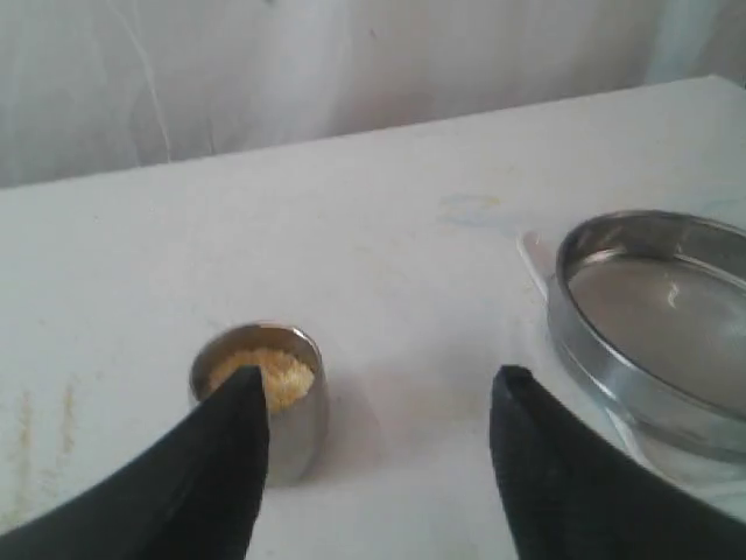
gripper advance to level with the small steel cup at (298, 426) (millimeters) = 135
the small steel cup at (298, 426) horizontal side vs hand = left
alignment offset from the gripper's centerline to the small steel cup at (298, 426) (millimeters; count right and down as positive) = -37, 107
